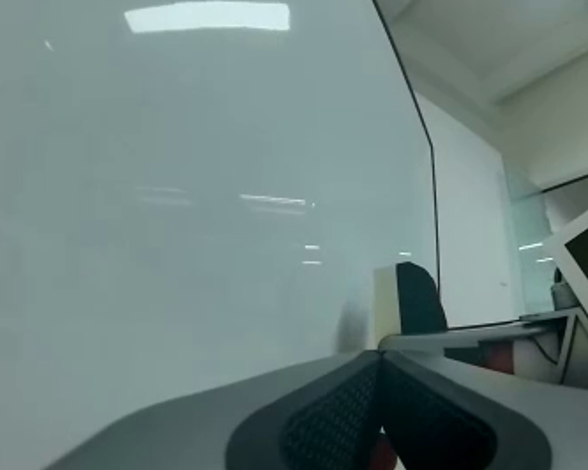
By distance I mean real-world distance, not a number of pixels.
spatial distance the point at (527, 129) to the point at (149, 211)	3.18 m
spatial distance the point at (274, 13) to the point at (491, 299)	1.64 m
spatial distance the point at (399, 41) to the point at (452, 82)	0.65 m
